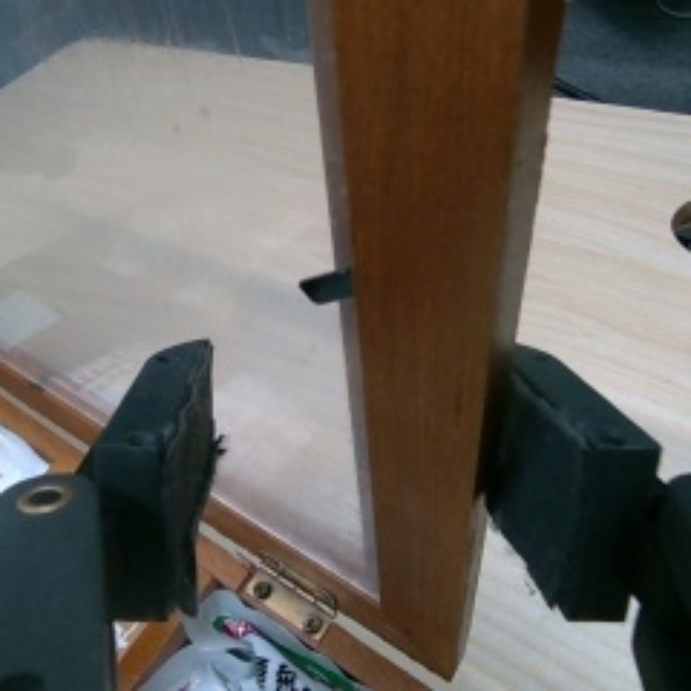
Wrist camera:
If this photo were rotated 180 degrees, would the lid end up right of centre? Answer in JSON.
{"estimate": "yes"}
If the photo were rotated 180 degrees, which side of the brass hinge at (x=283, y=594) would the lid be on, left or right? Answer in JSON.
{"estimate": "right"}
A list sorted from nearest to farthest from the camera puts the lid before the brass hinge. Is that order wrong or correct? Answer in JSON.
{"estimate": "correct"}
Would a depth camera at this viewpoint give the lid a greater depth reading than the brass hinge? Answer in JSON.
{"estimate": "no"}
